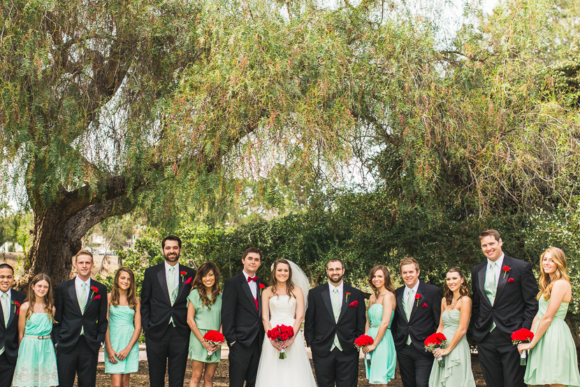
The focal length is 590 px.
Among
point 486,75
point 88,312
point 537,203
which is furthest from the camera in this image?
point 537,203

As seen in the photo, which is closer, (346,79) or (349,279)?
(346,79)

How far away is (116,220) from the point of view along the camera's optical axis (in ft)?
29.3

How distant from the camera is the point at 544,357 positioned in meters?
5.46

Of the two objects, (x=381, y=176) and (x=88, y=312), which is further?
(x=381, y=176)

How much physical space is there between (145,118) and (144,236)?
18.8 ft

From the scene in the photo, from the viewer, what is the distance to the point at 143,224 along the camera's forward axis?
8038 millimetres

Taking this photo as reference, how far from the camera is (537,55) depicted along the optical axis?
792 cm

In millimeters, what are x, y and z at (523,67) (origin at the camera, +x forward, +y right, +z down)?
(7259, 2793, -1505)

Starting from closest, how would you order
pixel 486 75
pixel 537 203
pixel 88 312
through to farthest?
1. pixel 88 312
2. pixel 486 75
3. pixel 537 203

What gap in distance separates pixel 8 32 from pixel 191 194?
8.74 ft

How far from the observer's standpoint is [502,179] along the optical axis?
7115 mm

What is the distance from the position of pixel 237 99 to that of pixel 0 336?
327 cm

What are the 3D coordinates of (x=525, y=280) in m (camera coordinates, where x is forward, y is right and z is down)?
(5.69, 2.23, 0.83)

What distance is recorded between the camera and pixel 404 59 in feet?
21.9

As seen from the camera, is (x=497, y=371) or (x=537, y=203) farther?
(x=537, y=203)

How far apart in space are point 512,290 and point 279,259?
2.31 metres

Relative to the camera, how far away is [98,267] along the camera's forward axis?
16025 millimetres

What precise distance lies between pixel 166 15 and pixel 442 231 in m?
4.88

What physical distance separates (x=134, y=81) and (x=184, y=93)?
1035 millimetres

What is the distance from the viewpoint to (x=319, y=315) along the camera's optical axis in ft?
20.8

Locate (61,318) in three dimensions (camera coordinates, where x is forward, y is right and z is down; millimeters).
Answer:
(5718, -2270, 1238)

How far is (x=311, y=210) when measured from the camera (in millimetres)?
8913
